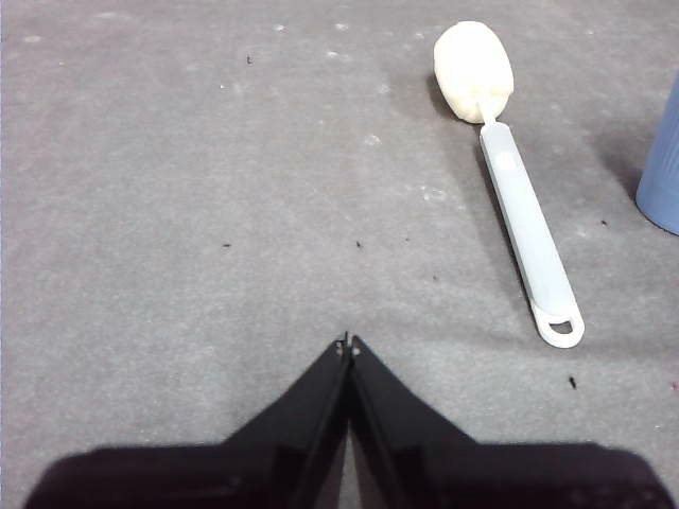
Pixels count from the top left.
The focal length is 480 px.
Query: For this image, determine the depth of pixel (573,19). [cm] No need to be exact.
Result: 53 cm
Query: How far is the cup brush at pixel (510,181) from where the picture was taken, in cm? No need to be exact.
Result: 28 cm
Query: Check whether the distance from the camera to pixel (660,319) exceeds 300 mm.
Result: no
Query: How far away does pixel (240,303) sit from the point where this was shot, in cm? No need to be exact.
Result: 24 cm
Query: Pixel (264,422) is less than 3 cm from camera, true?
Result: no
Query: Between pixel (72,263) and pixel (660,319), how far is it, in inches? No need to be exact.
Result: 12 in
